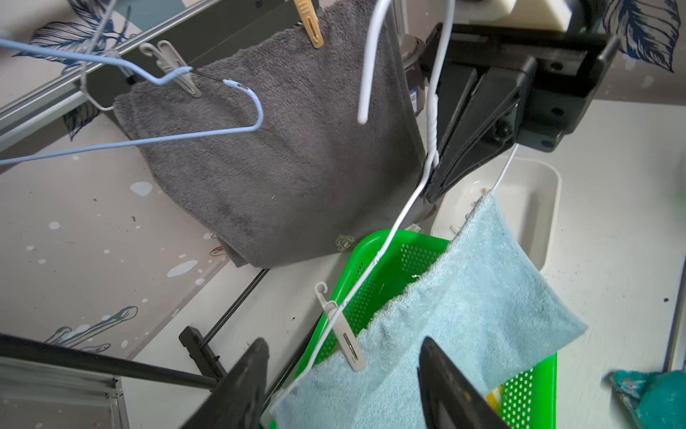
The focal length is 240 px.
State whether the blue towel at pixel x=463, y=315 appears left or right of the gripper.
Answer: Right
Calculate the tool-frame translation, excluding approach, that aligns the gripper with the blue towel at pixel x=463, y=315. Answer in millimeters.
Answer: 129 mm right; 120 mm down
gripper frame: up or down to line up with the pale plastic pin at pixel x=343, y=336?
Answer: Down
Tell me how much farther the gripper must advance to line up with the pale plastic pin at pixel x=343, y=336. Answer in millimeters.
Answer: Roughly 70 mm
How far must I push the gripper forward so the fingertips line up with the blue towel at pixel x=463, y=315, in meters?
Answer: Roughly 0.117 m
